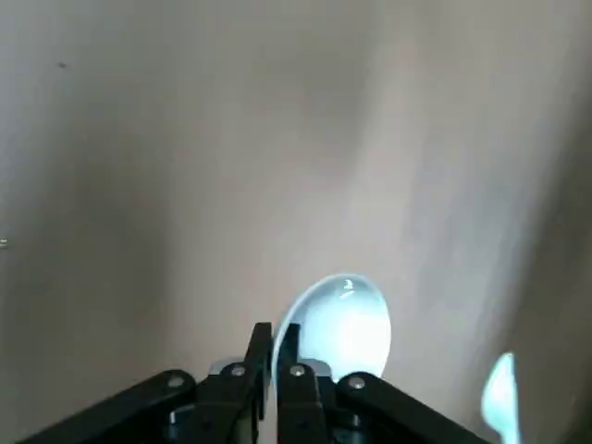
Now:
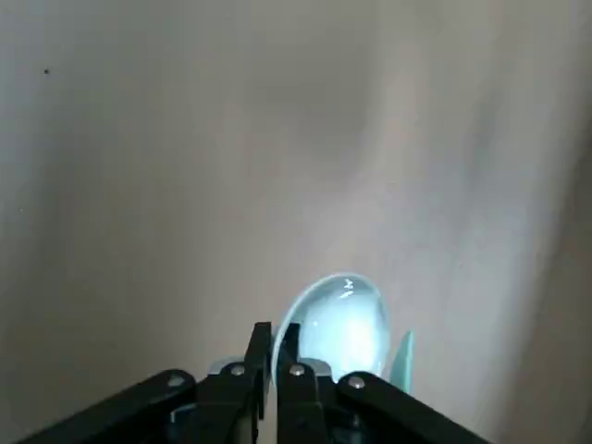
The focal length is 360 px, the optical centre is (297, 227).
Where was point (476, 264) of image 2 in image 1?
[463, 257]
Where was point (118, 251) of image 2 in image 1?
[127, 237]
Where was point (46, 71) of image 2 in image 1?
[62, 65]
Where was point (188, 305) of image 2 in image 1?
[190, 289]
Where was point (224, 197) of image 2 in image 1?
[227, 189]
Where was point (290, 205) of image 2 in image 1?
[289, 198]
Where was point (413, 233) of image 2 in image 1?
[405, 227]
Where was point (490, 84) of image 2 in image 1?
[484, 86]
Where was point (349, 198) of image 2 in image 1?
[345, 192]
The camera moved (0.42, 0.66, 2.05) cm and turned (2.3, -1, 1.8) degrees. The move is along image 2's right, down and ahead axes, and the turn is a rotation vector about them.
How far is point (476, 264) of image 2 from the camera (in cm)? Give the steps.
Match in image 1: (463, 257)
Lens distortion: small
Without the rotation = (463, 257) rotated by (-2.3, 1, -1.8) degrees = (472, 267)
Parallax in x = 472 − 476 = -4 px, too small to triangulate
Depth by eye ≈ 49.8 cm
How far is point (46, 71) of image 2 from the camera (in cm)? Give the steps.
Match in image 1: (62, 65)
Lens distortion: small
Without the rotation = (62, 65) rotated by (-2.3, 1, -1.8) degrees = (70, 91)
Parallax in x = 70 − 46 = 24 px
Pixels from centre = 70 − 297 = -227 px
Depth = (focal length × move right − pixels from centre × move ahead) / parallax = (360 × 0.42 − (-227) × 2.05) / 24 = (151.2 − (-465.35)) / 24 = 616.55 / 24 = 25.7 cm
